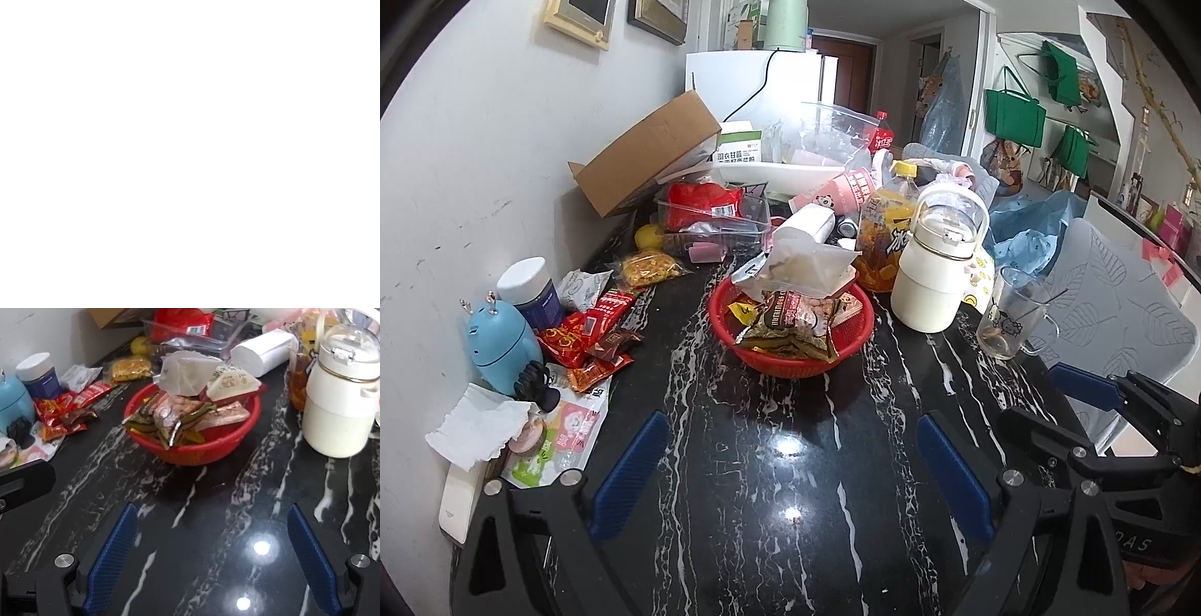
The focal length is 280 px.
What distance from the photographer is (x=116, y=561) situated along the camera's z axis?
9.5cm

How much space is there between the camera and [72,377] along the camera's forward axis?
1.678 feet

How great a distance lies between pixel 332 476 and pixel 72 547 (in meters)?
0.32

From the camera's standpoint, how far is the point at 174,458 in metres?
0.32

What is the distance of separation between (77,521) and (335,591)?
0.30 m

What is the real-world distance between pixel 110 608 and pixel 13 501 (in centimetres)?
17.5

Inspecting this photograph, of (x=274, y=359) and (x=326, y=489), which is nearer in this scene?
(x=326, y=489)

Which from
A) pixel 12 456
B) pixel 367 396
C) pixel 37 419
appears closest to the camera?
pixel 367 396

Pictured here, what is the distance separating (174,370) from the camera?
0.934 feet

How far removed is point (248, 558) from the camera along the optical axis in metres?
0.26

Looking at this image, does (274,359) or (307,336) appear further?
(274,359)

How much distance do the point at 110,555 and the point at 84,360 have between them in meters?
0.65

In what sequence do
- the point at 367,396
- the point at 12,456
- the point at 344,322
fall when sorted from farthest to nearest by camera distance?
the point at 12,456 > the point at 344,322 > the point at 367,396

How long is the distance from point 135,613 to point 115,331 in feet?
2.31

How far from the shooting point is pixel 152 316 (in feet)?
1.77

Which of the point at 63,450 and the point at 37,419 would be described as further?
the point at 37,419

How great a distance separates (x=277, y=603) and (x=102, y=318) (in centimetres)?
58.5

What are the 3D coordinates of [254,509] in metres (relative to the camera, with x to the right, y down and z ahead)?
(0.071, 0.053, 0.296)

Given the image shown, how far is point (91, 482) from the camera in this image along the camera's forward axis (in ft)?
1.15

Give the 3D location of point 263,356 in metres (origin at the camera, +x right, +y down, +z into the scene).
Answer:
(0.133, -0.192, 0.461)

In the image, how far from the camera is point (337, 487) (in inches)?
11.71

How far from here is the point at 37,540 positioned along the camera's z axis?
0.29 meters

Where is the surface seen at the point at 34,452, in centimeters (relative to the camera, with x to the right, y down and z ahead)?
(-25.7, -1.0, 40.2)
